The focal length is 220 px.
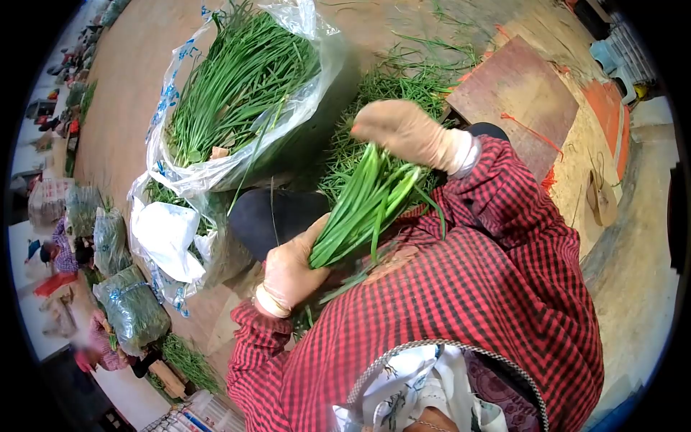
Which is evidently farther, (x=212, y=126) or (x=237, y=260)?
(x=237, y=260)

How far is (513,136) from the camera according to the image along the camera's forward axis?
394 mm

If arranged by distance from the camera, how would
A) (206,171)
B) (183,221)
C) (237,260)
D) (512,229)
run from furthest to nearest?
(237,260) > (183,221) > (206,171) > (512,229)

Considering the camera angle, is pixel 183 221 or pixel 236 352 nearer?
pixel 236 352

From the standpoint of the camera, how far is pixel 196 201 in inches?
18.97

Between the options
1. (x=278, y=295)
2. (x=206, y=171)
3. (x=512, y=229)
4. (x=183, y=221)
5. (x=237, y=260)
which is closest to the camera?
(x=512, y=229)

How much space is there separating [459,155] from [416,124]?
0.201 feet

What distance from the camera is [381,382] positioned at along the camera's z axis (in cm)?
15.7

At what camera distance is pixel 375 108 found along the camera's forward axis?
0.781ft

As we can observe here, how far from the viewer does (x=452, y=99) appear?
1.364 feet

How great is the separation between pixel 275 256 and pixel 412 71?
80.3cm

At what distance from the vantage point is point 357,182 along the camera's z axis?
290mm

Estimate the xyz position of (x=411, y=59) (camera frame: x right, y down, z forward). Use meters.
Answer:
(0.250, -0.628, 0.676)

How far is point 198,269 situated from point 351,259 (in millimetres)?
414

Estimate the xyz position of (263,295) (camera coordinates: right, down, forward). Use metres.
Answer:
(-0.120, 0.108, 0.285)

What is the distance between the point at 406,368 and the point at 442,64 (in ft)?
3.116

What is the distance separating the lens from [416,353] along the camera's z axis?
173 millimetres

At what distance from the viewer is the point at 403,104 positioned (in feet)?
0.766

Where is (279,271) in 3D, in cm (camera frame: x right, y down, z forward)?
(-9.4, 7.2, 28.8)

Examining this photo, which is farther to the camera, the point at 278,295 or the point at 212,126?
the point at 212,126

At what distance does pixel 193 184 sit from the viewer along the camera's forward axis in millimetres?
391

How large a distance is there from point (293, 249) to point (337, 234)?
64mm

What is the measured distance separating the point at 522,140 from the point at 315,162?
59.7cm
